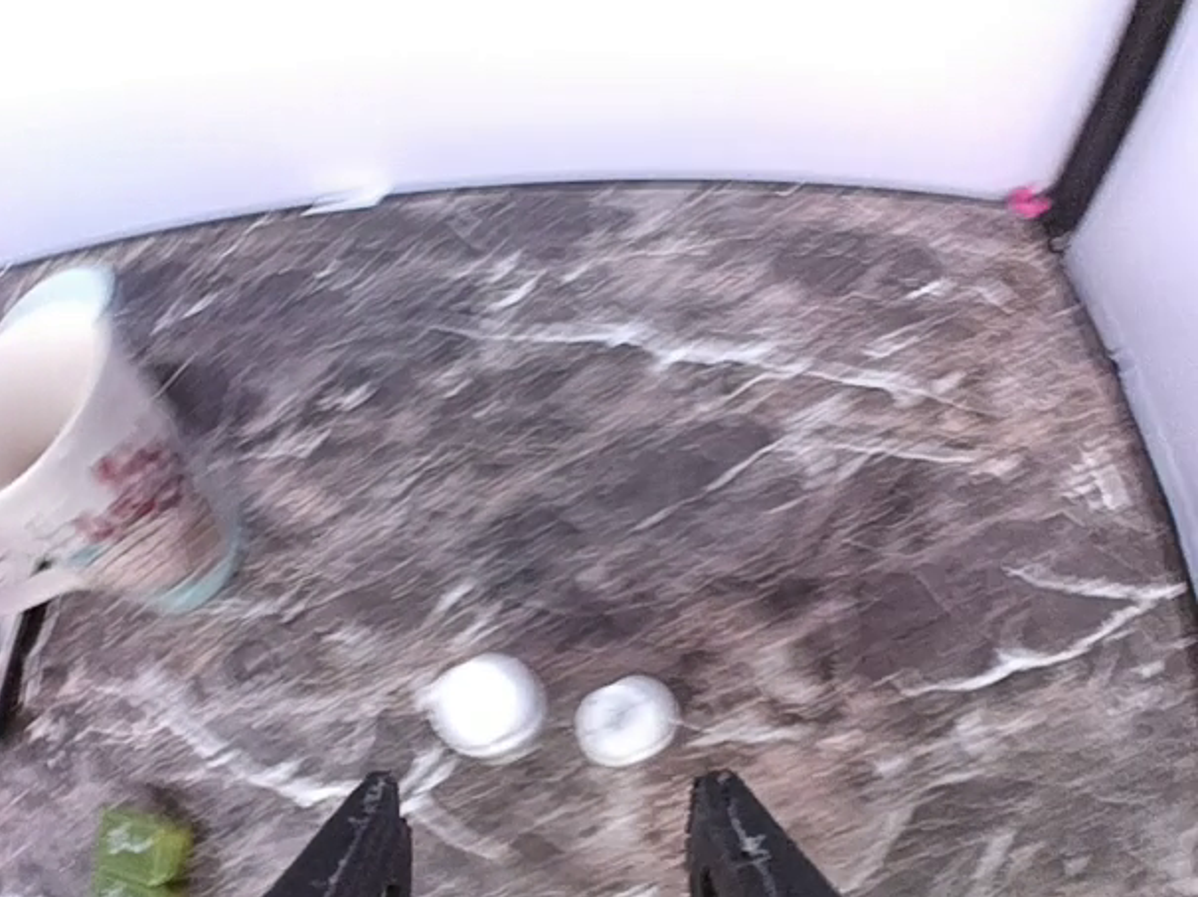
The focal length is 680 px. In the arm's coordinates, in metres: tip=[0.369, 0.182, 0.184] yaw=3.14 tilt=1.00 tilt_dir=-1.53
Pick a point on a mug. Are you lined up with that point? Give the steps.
Mug: pixel (62, 457)
Going straight down, the gripper lands at: (584, 821)
Offset right in the image ≈ -0.169 m
Offset up in the image ≈ 0.096 m
Image right, in the arm's axes = (cos(yaw), sin(yaw)) = (cos(3.14), sin(3.14)) = (-1.000, 0.002)
Image up, in the arm's axes = (-sin(yaw), cos(yaw)) = (-0.002, -1.000)
Move = offset right × image right + offset up × image up = -0.169 × (-1.000, 0.002) + 0.096 × (-0.002, -1.000) = (0.169, -0.096) m
Target = tip + move = (0.369, 0.182) + (0.169, -0.096) = (0.538, 0.086) m
Length of the move = √(0.169² + (-0.096)²) = 0.194 m
Lined up (within 0.02 m)? 0.194 ≥ 0.02, so no
